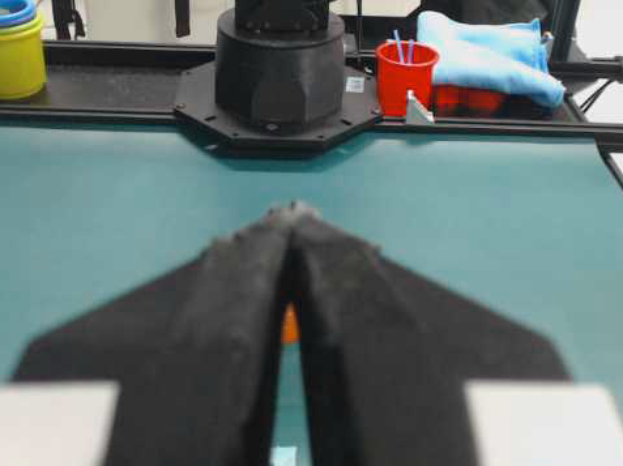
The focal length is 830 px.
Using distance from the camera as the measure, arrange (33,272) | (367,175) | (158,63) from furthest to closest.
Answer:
(158,63), (367,175), (33,272)

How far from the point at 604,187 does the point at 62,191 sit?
495 mm

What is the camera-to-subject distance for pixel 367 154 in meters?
0.81

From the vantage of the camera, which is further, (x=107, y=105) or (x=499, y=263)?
(x=107, y=105)

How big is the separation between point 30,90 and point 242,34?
28.6cm

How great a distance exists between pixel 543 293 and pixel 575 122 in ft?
1.05

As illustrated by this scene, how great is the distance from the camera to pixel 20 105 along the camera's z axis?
33.60 inches

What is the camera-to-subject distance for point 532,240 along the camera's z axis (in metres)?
0.70

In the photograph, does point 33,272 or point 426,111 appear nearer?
point 33,272

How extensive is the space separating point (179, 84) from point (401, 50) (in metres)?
0.24

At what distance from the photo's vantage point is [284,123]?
2.584ft

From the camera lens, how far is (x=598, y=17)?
3.09m

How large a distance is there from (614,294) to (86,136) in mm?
506

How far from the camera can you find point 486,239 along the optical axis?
0.69 m

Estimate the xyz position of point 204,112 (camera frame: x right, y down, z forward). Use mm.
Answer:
(-106, -119, 815)

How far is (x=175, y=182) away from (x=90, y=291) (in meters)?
0.17

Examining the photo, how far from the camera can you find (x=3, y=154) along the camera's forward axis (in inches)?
30.55

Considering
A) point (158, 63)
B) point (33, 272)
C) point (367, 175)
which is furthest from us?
point (158, 63)

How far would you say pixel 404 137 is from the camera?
2.799 ft

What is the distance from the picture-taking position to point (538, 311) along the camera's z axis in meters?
0.62

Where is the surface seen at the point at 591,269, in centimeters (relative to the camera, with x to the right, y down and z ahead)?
(21.9, 2.9, 66.7)

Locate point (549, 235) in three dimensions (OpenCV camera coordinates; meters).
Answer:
(0.198, 0.002, 0.706)

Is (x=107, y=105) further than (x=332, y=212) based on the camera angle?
Yes
